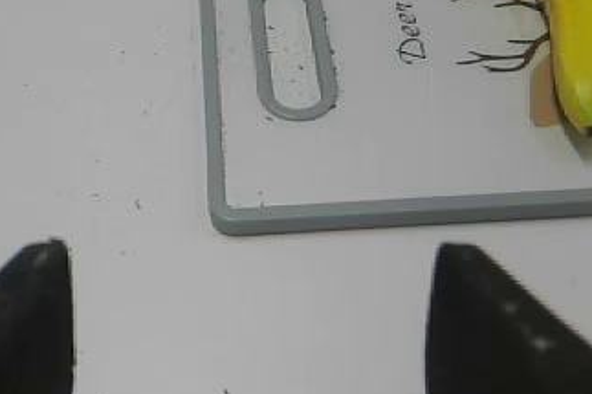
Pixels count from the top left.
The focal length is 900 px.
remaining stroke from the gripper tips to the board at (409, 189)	280 mm.
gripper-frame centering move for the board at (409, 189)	80 mm right; 129 mm down.
